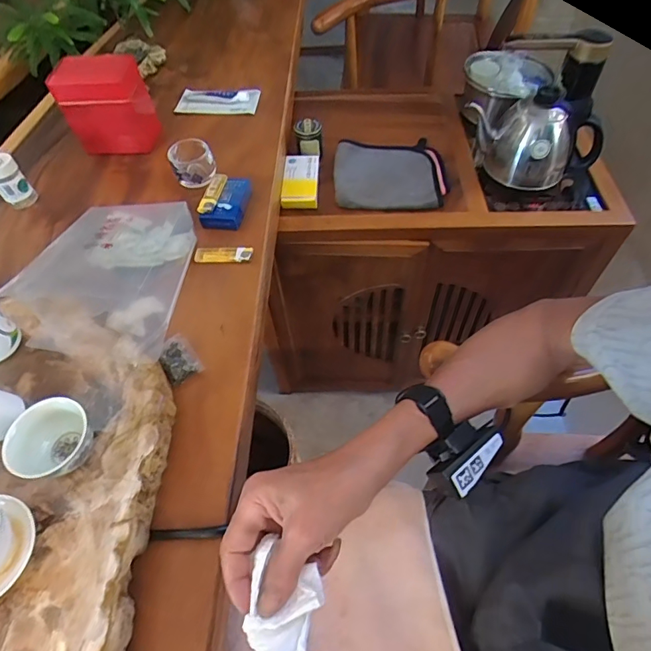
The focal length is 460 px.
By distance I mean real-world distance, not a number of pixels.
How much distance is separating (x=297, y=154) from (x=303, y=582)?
0.699 m

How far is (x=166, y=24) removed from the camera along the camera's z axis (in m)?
1.044

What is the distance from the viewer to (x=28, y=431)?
0.413m

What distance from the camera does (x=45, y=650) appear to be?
357 mm

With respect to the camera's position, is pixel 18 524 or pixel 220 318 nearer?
pixel 18 524

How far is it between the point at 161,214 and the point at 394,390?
769 mm

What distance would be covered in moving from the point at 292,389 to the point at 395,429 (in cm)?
84.6

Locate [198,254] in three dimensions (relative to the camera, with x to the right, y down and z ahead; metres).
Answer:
(-0.172, -0.097, 0.625)

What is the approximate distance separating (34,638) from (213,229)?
1.598 ft

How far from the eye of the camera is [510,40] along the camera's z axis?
2.943ft

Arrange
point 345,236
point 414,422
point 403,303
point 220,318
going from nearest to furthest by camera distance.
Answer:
1. point 414,422
2. point 220,318
3. point 345,236
4. point 403,303

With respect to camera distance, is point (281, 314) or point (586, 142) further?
point (281, 314)

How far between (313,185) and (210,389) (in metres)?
0.404

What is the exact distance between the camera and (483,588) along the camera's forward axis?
0.496 metres

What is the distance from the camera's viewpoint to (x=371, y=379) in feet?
3.763

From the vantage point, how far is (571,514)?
468 millimetres

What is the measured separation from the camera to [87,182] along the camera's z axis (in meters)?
0.753

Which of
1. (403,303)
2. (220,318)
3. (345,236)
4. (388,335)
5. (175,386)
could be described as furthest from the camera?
(388,335)

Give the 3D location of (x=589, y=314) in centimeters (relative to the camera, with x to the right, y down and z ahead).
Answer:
(23.5, -1.0, 41.0)

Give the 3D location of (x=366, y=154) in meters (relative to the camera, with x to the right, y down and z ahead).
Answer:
(0.076, -0.319, 0.862)

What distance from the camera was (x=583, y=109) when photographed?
0.750m

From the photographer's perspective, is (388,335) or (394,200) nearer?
(394,200)

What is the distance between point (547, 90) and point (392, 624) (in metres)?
0.810
